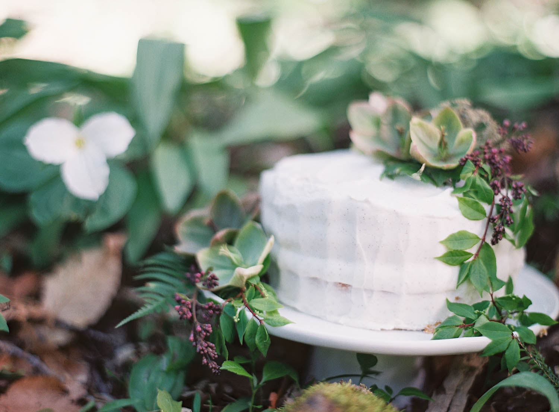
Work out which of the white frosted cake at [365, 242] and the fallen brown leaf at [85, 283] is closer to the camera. the white frosted cake
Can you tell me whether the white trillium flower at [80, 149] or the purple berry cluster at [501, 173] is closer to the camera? the purple berry cluster
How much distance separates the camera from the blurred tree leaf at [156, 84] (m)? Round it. 0.49 m
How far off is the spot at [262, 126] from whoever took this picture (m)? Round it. 0.53 m
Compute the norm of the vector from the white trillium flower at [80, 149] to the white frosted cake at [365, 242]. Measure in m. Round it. 0.24 m
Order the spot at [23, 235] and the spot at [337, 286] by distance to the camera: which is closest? the spot at [337, 286]
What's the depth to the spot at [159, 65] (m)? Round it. 0.49 m
